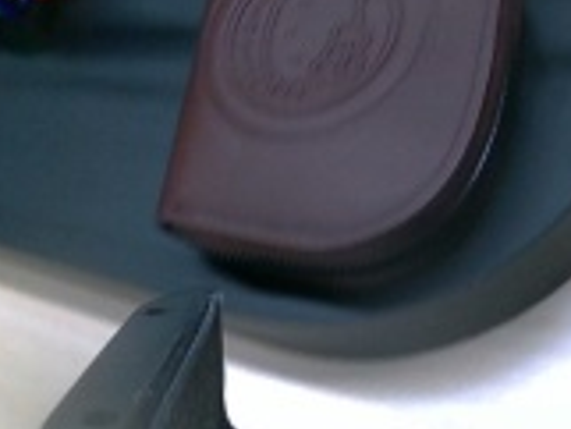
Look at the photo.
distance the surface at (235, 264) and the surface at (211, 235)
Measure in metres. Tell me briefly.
Just about 0.023m.
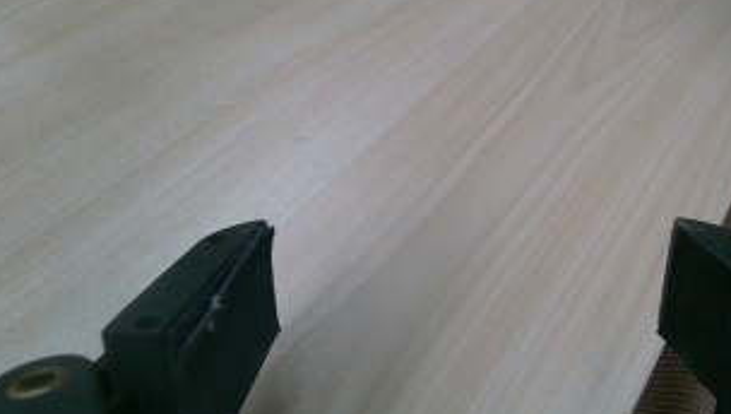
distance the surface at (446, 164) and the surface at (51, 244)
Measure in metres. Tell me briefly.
Just about 0.107m.
